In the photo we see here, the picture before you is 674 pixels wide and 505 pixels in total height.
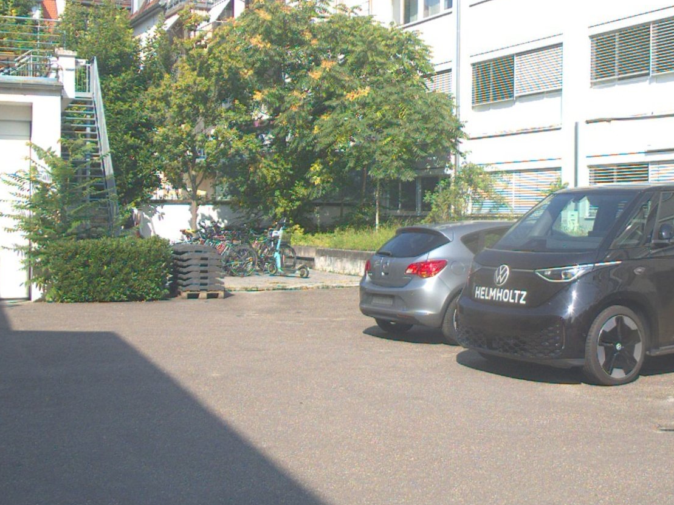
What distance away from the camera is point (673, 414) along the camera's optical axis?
26.5 ft

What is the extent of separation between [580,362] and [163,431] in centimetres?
398

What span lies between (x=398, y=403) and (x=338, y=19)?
22231 mm

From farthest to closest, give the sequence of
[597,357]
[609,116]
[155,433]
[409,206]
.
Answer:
[409,206] > [609,116] > [597,357] > [155,433]

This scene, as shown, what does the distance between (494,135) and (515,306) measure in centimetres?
1884

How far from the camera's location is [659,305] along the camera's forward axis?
370 inches

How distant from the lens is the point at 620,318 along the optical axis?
912cm

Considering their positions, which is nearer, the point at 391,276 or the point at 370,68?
the point at 391,276

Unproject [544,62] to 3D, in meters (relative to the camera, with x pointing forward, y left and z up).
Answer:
(25.80, -5.53, 4.82)

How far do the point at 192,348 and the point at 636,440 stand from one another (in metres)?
5.85

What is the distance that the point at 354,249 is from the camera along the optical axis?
24.3 meters

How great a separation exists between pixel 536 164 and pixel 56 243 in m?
13.4

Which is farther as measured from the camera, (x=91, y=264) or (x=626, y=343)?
(x=91, y=264)

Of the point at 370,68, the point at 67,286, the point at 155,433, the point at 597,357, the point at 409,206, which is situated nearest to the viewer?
the point at 155,433

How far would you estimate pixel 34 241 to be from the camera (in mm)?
18909

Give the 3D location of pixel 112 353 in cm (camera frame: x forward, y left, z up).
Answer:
(1097, 247, -106)

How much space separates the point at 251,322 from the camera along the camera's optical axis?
14820 millimetres

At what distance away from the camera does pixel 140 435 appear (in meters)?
6.93

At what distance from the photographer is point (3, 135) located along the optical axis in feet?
64.0

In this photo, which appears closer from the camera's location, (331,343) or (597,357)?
(597,357)

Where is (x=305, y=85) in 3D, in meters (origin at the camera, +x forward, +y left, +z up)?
(27.55, 0.89, 4.48)

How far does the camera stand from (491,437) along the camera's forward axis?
6976 mm

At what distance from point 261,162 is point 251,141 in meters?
1.92
